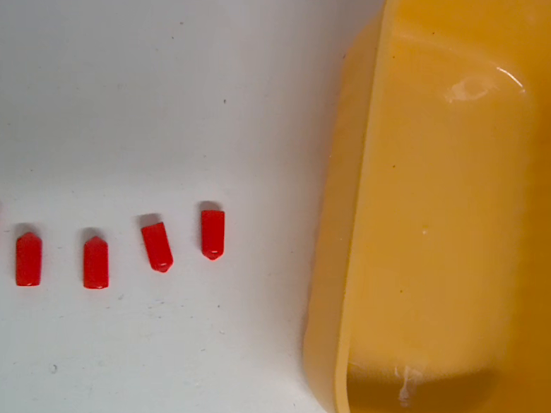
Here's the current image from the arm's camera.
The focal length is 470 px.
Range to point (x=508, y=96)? 12.9 in
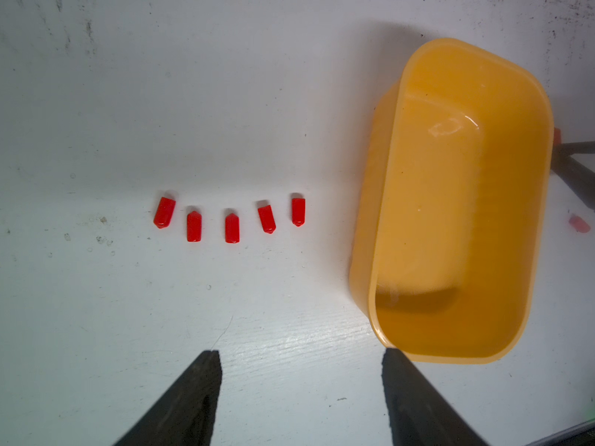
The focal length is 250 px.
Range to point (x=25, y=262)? 7.7 in
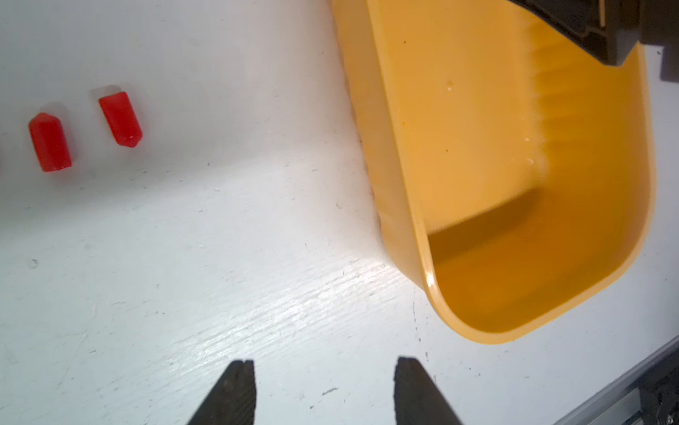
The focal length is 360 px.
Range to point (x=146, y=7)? 6.3 in
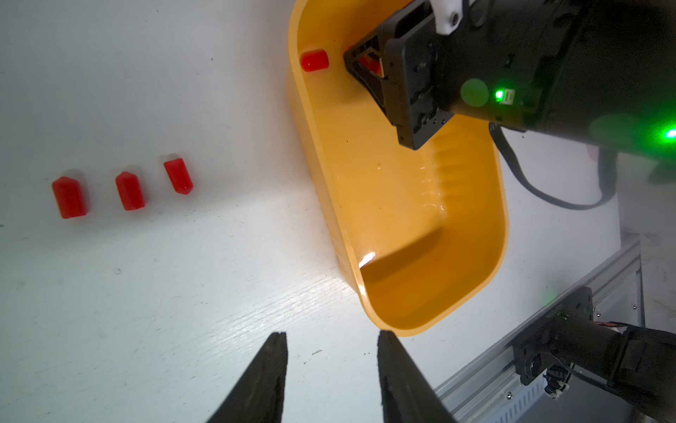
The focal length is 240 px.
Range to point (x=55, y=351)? 6.0 in
